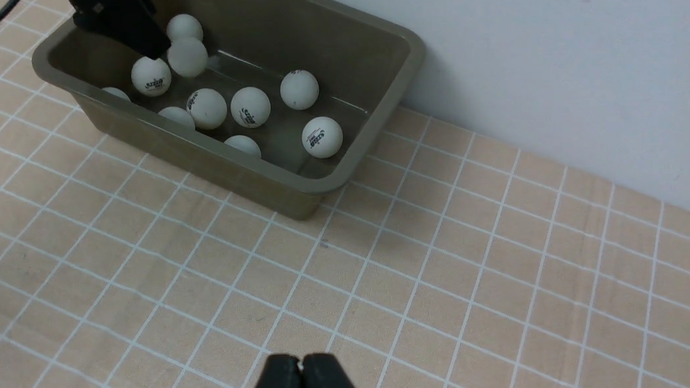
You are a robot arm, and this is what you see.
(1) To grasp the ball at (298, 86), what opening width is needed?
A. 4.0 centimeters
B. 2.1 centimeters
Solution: A.
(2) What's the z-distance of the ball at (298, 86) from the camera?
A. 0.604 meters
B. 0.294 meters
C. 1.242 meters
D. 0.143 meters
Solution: A.
